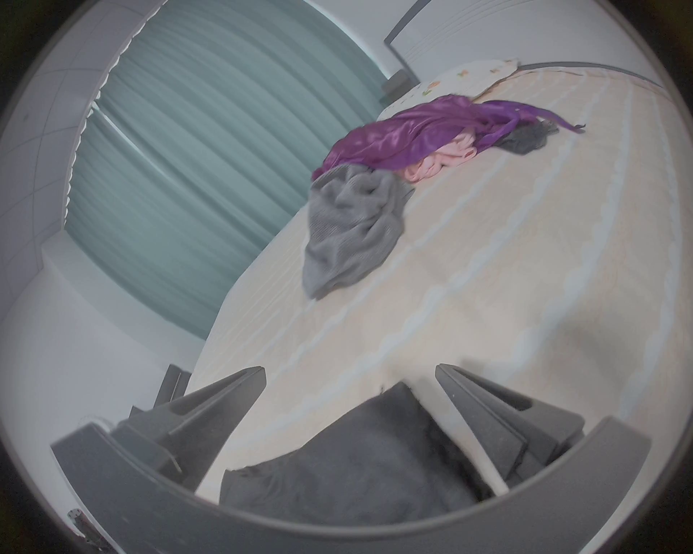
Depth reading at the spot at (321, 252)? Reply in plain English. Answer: Its depth is about 24.9 centimetres.
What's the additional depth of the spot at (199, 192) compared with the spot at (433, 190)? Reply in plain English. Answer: by 90.4 centimetres
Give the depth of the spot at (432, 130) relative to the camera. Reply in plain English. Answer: I'd say 23.9 centimetres.
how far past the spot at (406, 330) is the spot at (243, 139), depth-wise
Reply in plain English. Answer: It's 87.7 centimetres farther away.
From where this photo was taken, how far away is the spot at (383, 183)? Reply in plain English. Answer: Its depth is about 25.5 centimetres.
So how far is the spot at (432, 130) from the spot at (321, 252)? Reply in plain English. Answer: The distance is about 26.8 centimetres.
